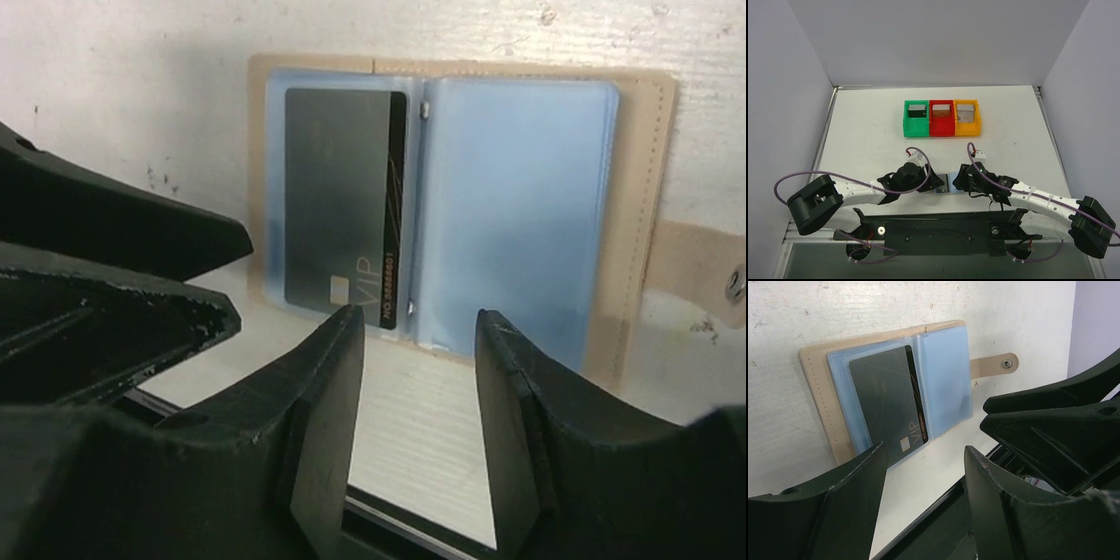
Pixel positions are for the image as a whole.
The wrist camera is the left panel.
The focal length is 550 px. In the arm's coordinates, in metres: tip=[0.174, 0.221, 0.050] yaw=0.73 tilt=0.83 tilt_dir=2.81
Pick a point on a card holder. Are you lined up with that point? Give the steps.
Card holder: at (517, 210)
Where the gripper would land if it went straight down: (477, 286)
Offset right in the picture ≈ 0.014 m
Offset up in the picture ≈ 0.026 m
Picture right, in the arm's axes = (cos(yaw), sin(yaw)) = (cos(0.73), sin(0.73)) = (0.745, 0.667)
Picture up, in the arm's axes = (-sin(yaw), cos(yaw)) = (-0.667, 0.745)
Move = offset right × picture right + offset up × picture up = 0.014 × (0.745, 0.667) + 0.026 × (-0.667, 0.745) = (-0.007, 0.029) m
New position = tip + move = (0.174, 0.221) + (-0.007, 0.029) = (0.167, 0.250) m
Distance to move = √((-0.007)² + 0.029²) = 0.030 m
Lined up (within 0.02 m)? 0.030 ≥ 0.02, so no
